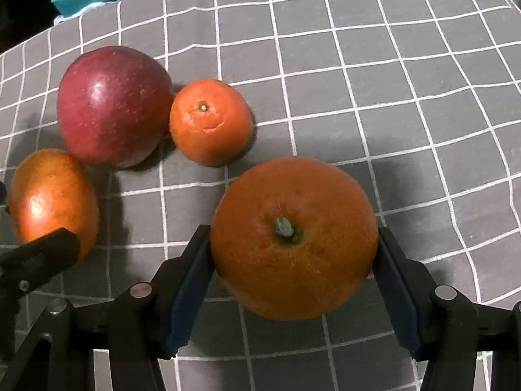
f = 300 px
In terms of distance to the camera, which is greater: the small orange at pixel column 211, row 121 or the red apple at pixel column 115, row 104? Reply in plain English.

Between the small orange at pixel column 211, row 121 and the red apple at pixel column 115, row 104, the greater distance from the camera belongs to the small orange.

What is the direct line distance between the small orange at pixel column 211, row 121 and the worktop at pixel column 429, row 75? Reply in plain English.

The worktop at pixel column 429, row 75 lies at a distance from the small orange at pixel column 211, row 121 of about 14.1 cm.

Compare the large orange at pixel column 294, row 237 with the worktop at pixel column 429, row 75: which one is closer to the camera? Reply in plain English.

Checking the large orange at pixel column 294, row 237 against the worktop at pixel column 429, row 75, the one with less depth is the large orange.

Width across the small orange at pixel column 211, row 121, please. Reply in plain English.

A gripper closing on the small orange at pixel column 211, row 121 needs an opening of about 4.3 cm.

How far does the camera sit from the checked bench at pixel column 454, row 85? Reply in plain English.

The distance between the lens and the checked bench at pixel column 454, row 85 is 17.6 cm.

